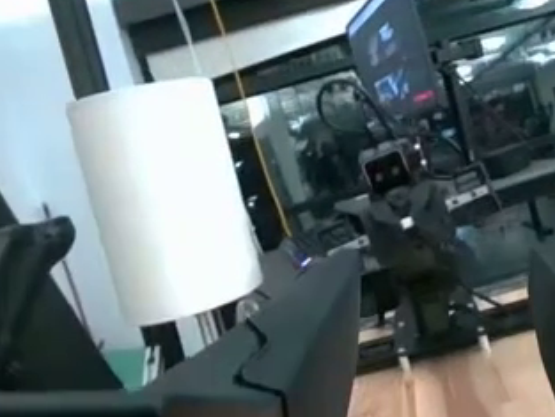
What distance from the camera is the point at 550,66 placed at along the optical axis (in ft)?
11.614

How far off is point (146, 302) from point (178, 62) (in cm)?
350.6

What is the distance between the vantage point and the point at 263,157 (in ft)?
12.716

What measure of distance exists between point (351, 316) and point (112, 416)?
0.059m

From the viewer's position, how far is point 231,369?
6.5 cm

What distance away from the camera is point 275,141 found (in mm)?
3856

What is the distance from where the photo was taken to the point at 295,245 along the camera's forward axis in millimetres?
1483

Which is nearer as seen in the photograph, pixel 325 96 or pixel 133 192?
pixel 133 192

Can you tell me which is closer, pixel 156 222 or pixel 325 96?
pixel 156 222

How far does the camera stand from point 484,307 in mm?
803

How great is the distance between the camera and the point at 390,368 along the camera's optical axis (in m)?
0.761

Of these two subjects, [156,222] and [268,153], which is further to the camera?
[268,153]

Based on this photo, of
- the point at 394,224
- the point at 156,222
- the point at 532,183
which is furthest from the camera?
the point at 532,183

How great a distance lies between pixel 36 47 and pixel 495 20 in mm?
2912

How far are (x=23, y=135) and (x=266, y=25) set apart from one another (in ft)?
5.186

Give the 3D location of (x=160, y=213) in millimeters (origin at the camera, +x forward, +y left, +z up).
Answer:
(641, 118, -4)

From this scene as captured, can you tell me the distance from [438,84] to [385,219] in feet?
2.561

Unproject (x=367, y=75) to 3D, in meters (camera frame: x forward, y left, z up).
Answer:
(1.550, -0.249, 0.367)

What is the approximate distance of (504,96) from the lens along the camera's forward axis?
3.631 m

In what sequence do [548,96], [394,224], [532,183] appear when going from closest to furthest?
[394,224]
[532,183]
[548,96]

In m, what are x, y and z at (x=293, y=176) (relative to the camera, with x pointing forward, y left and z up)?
(3.847, -0.119, 0.213)

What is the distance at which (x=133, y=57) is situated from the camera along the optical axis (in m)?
3.938

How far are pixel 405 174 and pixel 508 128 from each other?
11.083 ft
